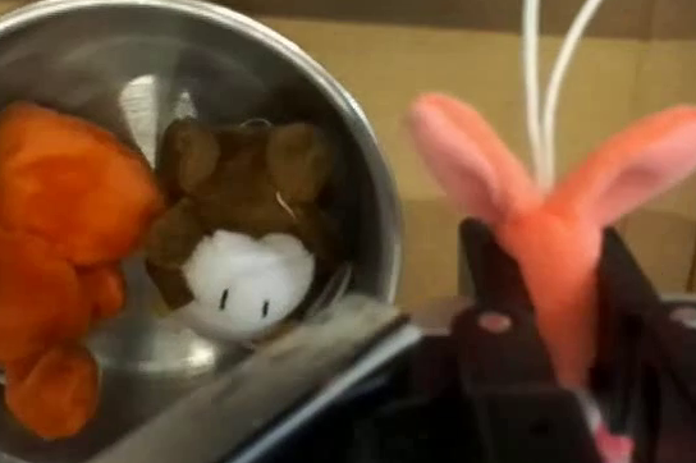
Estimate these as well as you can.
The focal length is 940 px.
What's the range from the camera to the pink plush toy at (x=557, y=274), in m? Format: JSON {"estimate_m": 0.145}
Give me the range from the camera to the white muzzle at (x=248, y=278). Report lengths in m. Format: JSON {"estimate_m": 0.231}
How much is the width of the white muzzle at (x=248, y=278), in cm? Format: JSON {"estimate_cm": 3.0}
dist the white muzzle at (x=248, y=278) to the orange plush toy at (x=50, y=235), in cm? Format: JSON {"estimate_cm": 4.8}
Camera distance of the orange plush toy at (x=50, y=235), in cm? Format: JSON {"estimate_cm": 22.2}
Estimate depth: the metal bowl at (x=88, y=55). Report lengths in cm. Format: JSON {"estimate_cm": 23.7}
